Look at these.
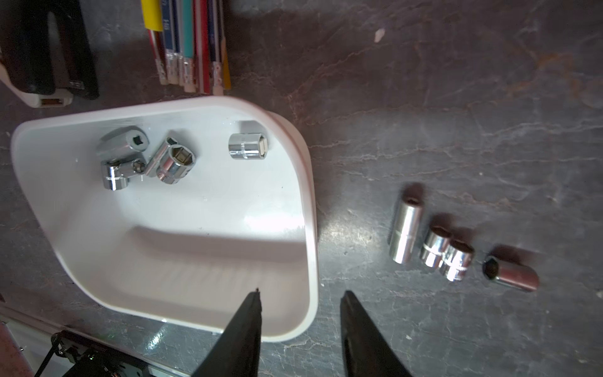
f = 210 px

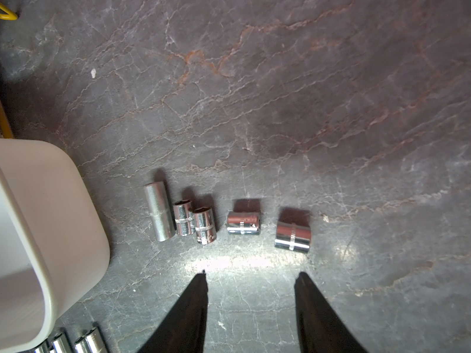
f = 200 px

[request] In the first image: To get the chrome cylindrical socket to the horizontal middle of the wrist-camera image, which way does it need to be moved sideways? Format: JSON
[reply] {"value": "left"}
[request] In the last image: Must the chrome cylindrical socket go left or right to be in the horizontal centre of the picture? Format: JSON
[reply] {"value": "right"}
